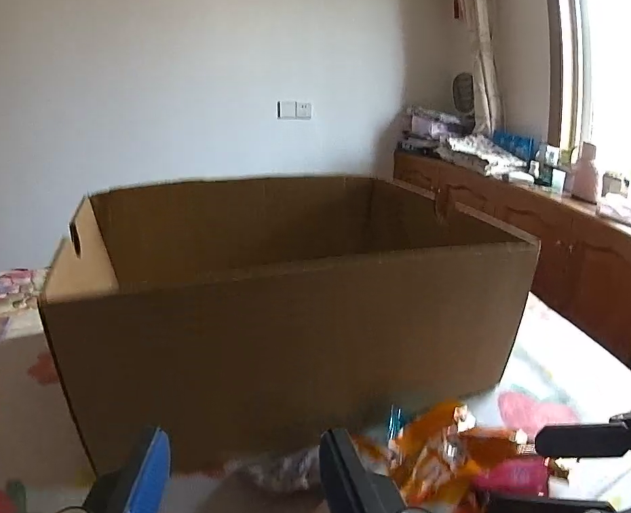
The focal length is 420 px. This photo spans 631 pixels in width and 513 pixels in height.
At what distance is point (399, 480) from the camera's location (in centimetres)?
19.2

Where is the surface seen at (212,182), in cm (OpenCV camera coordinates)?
(-9.4, -7.1, 38.3)

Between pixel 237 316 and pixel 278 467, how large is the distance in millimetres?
92

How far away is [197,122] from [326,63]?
69.4 cm

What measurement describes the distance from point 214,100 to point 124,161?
0.489 meters

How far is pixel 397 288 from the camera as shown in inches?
8.41

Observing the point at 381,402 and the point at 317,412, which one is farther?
the point at 381,402

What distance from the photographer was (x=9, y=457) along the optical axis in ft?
0.619

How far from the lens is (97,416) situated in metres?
0.170

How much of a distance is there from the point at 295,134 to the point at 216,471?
6.314ft

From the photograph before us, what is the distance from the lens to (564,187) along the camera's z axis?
5.088ft

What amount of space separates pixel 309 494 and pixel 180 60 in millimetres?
1866

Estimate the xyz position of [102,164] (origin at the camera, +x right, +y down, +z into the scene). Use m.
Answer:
(-0.922, -0.446, 1.670)

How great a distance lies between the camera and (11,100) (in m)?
1.381

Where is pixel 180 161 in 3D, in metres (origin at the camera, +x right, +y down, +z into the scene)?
(-0.600, -0.450, 1.817)

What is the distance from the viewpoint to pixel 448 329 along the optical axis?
0.805 ft

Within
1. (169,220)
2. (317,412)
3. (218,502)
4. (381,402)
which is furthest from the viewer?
(169,220)

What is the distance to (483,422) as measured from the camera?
26.6cm

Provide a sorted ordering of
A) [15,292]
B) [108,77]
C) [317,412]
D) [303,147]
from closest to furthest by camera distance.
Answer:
1. [317,412]
2. [15,292]
3. [108,77]
4. [303,147]

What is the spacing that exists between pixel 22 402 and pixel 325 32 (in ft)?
6.741

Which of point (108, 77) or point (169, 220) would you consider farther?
point (108, 77)

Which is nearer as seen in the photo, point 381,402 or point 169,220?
point 381,402

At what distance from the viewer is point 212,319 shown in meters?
0.176
